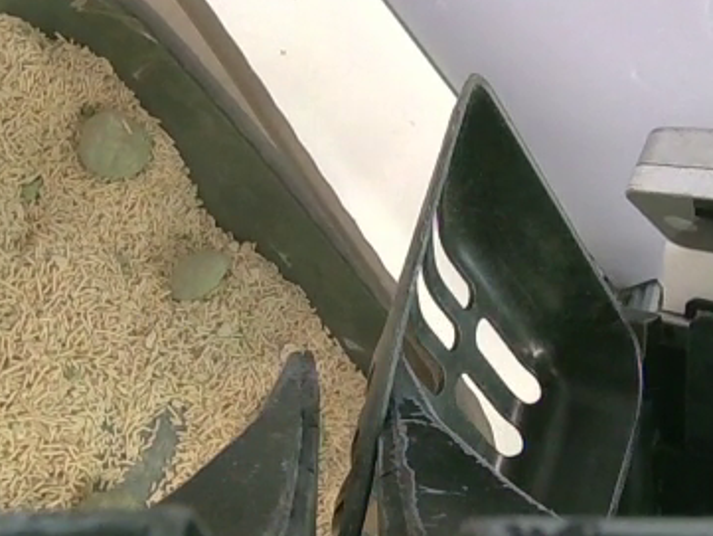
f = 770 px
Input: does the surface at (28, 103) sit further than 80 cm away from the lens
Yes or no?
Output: No.
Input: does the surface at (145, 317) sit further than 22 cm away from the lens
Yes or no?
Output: Yes.
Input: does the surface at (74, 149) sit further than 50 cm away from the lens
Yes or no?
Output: No.
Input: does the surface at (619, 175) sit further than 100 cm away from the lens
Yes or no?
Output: No.
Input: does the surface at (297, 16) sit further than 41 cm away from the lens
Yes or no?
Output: Yes.
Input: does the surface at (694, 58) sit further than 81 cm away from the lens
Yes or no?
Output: No.
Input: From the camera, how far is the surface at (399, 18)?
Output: 69.6 cm.
